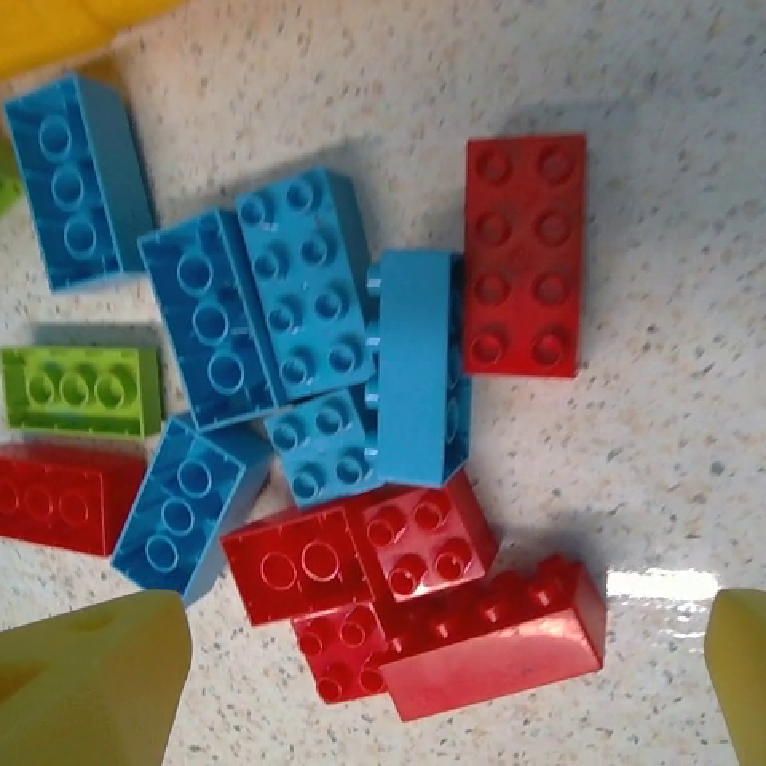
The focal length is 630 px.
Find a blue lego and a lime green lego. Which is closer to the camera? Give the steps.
Blue lego: pixel (71, 128), depth: about 19.7 cm
Lime green lego: pixel (63, 390), depth: about 22.6 cm
Compare the depths: 19.7 < 22.6
Closer to the camera: blue lego
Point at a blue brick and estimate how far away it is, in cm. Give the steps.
Pixel: (205, 479)
Endpoints: (142, 484), (239, 525)
Span in pixels = sqrt((239 - 142)^2 + (525 - 484)^2) = 105 px
Physical span: about 3.6 cm
Distance = focal length * physical span / span in pixels = 630 * 3.6 / 105 = 21.6 cm
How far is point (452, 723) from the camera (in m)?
0.215
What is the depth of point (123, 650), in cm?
7.6
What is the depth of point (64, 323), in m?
0.237
